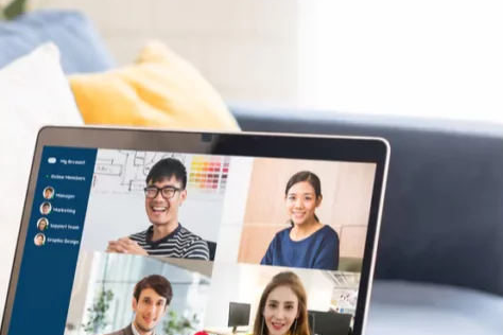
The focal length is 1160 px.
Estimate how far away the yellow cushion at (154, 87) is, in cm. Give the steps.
Endpoints: (70, 89), (220, 94)
True span ~ 23.0 cm
Span in pixels = sqrt((220 - 70)**2 + (94 - 89)**2) = 150 px
Distance from the camera = focal length * true span / span in pixels = 1160 * 23.0 / 150 = 177.9 cm
